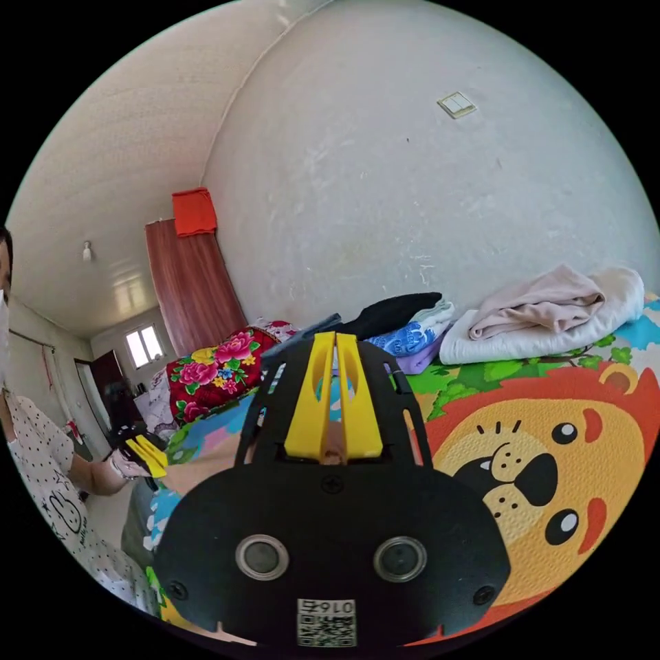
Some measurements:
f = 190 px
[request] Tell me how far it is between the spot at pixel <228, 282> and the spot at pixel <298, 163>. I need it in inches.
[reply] 51.0 in
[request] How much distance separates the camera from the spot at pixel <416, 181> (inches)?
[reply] 20.8 in
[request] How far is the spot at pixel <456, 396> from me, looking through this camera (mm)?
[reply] 274 mm
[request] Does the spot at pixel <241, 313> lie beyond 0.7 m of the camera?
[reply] yes
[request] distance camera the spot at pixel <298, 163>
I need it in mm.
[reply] 790 mm
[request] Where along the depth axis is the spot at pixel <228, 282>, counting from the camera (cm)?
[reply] 169.4 cm
